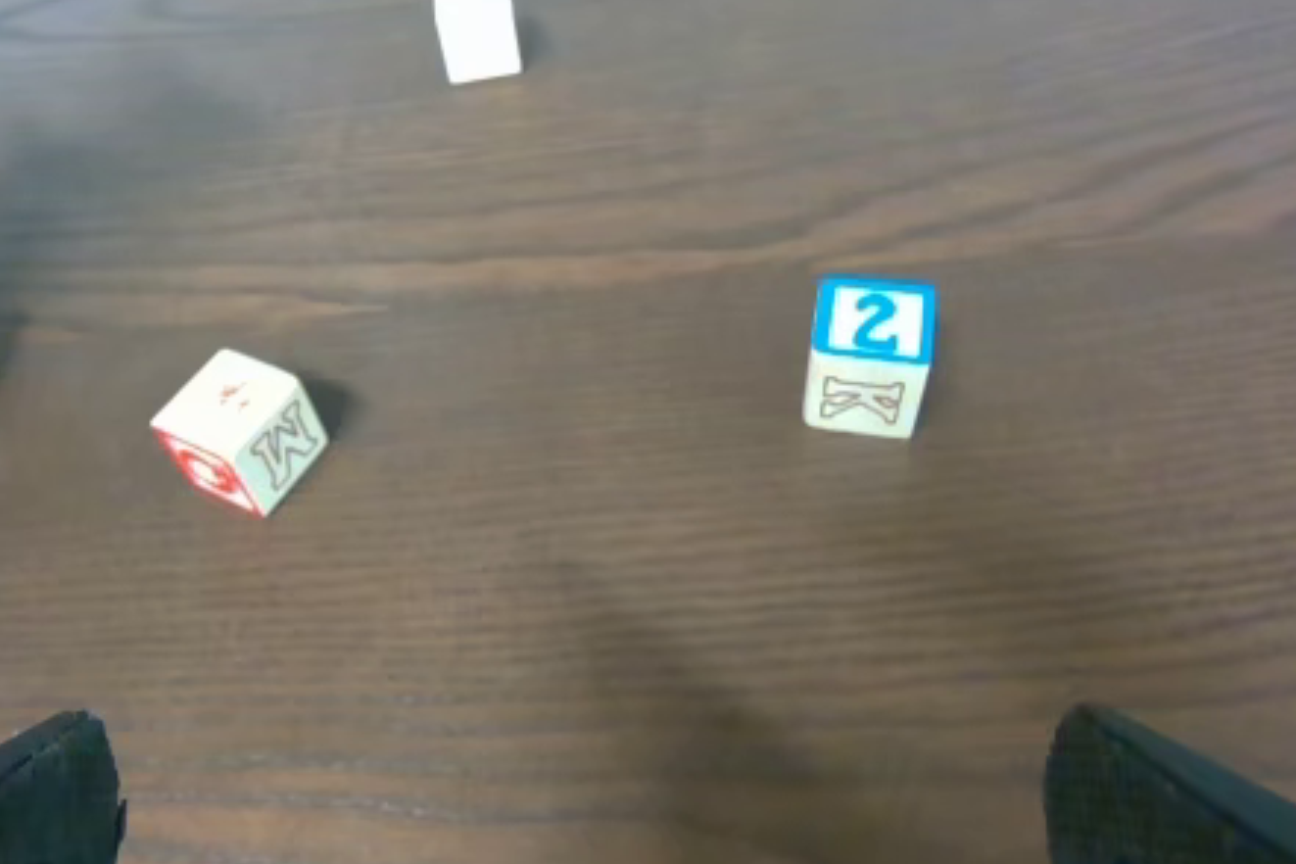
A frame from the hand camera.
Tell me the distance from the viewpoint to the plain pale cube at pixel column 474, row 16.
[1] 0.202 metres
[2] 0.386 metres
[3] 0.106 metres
2
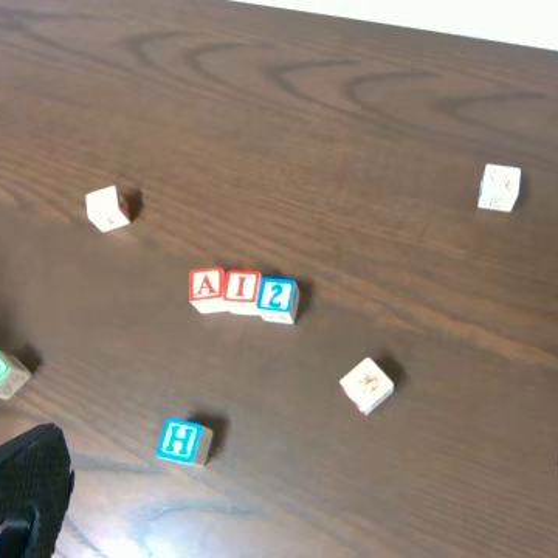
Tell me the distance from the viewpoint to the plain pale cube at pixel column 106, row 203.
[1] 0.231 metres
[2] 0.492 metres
2
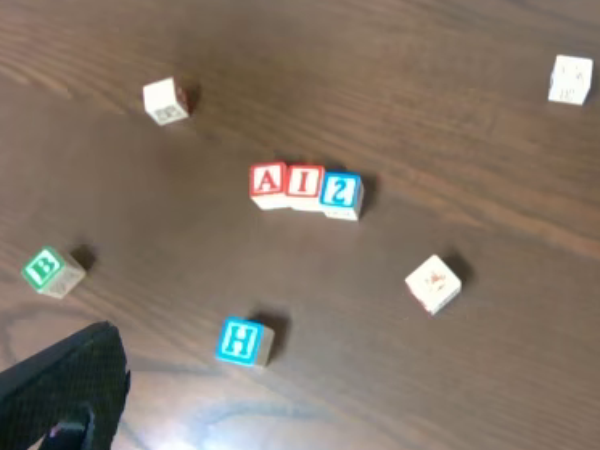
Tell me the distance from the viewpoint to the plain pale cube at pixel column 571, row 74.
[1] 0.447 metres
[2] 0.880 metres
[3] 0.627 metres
1
